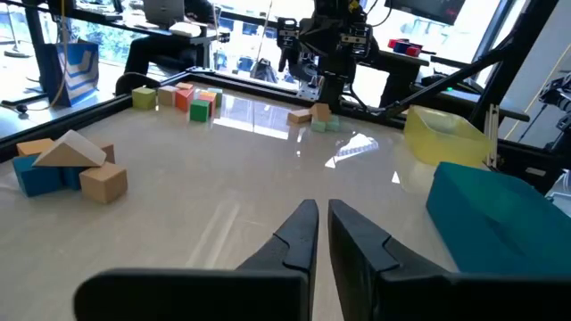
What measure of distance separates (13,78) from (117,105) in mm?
3414

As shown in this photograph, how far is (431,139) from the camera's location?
0.551m

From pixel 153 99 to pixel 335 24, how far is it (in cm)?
36.4

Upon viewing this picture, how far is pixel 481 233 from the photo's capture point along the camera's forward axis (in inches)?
11.25

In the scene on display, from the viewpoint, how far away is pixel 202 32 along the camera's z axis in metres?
2.132

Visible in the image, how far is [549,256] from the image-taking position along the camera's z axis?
1.098ft

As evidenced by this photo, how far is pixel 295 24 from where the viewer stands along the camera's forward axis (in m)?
0.553

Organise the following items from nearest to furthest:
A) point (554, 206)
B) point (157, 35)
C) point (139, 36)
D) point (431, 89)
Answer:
point (554, 206)
point (431, 89)
point (157, 35)
point (139, 36)

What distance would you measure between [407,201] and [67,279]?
0.405 metres

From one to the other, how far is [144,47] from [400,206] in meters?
2.465

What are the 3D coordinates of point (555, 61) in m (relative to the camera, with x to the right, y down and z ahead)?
(2.551, -0.979, 2.730)

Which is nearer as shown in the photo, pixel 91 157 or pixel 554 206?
pixel 91 157

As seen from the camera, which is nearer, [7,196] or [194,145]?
[7,196]

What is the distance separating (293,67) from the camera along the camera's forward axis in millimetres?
656

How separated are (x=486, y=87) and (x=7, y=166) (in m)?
0.870

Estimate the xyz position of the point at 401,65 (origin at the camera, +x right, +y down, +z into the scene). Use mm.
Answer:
(401, -349, 1021)

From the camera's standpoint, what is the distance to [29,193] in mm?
291

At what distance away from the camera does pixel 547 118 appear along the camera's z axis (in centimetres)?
295.3

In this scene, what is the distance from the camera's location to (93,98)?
2.857m

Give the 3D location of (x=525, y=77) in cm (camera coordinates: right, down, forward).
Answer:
(237.5, -86.4, 285.0)

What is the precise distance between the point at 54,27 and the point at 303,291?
3.491 m

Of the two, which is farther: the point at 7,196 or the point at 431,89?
the point at 431,89

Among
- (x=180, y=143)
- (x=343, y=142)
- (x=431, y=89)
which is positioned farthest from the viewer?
(x=431, y=89)
